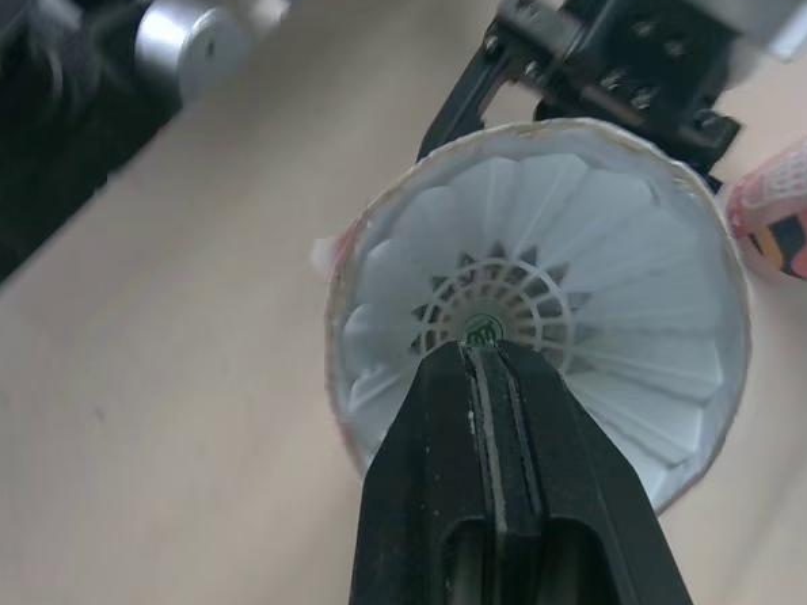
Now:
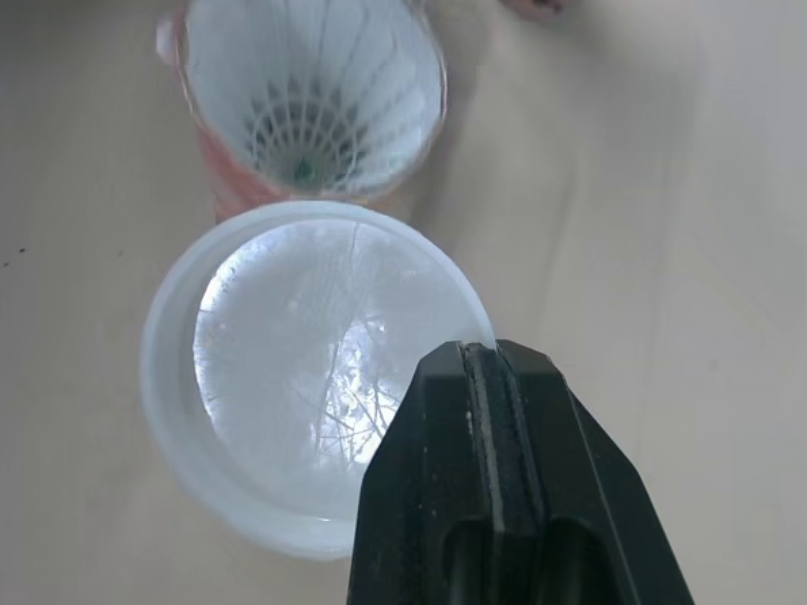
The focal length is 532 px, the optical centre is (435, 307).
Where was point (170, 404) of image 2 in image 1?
moved
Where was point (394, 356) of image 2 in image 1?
out of view
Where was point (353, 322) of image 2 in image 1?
out of view
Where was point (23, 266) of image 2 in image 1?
[86, 474]
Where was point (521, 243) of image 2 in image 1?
hidden
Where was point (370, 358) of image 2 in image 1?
out of view
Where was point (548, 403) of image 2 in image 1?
on the gripper
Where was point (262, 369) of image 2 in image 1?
out of view
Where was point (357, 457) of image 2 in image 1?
out of view
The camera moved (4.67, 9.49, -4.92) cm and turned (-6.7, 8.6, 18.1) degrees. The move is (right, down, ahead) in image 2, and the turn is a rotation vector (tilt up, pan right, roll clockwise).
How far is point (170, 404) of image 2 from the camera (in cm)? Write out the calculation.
In image 1: it moved, so can't triangulate
Estimated depth ≈ 10.3 cm
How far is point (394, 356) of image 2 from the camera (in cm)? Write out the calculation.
In image 1: out of view, so can't triangulate
Estimated depth ≈ 11.4 cm
